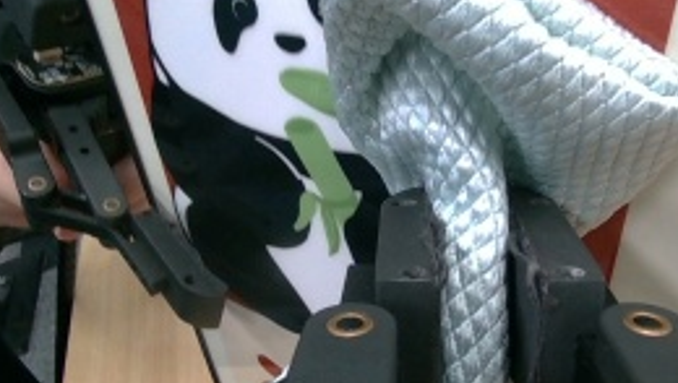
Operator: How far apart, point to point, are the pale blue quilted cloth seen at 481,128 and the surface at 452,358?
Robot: 3.5 cm
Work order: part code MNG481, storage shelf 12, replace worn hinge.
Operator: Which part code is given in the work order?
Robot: The part code in the work order is MNG481.
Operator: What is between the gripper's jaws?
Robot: A shiny quilted cloth
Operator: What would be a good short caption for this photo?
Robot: Robot gripper at work by a panda picture
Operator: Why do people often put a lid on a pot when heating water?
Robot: A lid keeps the heat in, so the water boils sooner.
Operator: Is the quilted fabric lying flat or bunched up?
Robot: The quilted fabric is bunched up and creased.
